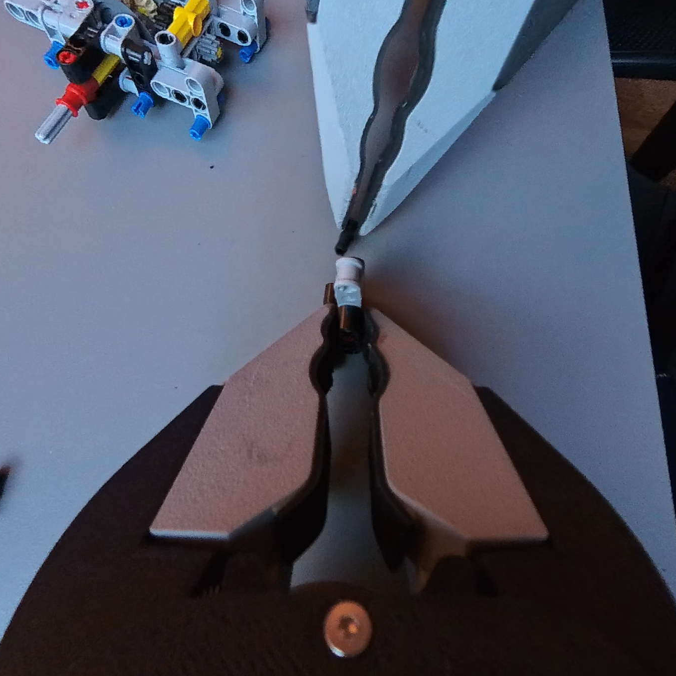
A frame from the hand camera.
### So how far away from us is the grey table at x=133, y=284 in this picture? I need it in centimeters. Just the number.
15.5

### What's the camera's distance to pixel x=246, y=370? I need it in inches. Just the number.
4.0

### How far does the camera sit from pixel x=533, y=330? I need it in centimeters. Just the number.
16.0

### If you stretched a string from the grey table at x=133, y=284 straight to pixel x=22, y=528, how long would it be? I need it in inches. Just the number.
3.5

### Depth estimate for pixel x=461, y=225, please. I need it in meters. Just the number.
0.172

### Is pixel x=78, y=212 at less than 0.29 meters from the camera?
Yes

